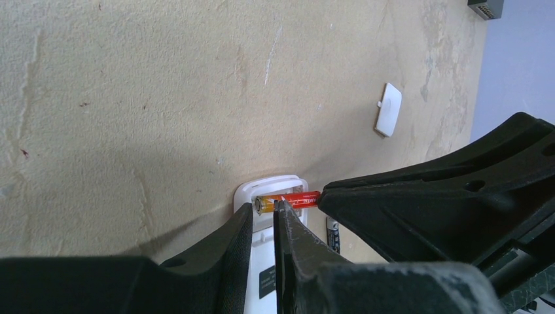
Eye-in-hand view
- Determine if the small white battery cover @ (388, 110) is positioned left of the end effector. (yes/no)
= No.
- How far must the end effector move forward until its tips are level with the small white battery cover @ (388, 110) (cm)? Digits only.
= 14.6
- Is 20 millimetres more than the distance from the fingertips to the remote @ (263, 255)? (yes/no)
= No.
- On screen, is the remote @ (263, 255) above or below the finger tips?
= Below.
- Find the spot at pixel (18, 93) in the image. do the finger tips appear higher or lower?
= Lower.
